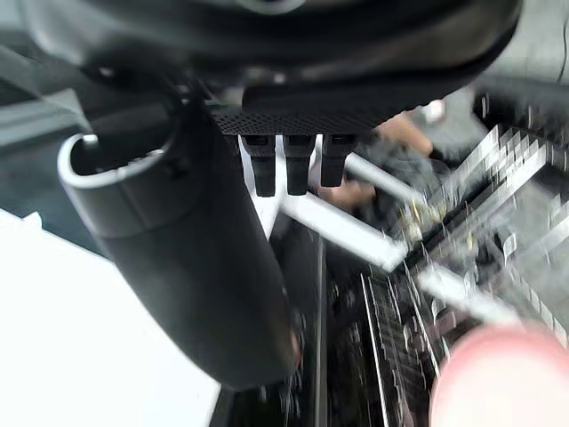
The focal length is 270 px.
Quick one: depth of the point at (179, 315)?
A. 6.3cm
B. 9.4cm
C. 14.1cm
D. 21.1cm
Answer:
A. 6.3cm
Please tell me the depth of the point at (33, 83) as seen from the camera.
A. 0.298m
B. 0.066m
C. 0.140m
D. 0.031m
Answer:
B. 0.066m
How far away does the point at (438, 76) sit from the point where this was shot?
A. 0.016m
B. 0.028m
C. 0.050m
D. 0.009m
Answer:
C. 0.050m
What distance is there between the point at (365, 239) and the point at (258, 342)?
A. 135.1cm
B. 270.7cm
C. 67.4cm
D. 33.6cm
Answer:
C. 67.4cm
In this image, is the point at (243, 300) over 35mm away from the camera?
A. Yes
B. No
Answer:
A. Yes
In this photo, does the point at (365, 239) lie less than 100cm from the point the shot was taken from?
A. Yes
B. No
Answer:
A. Yes
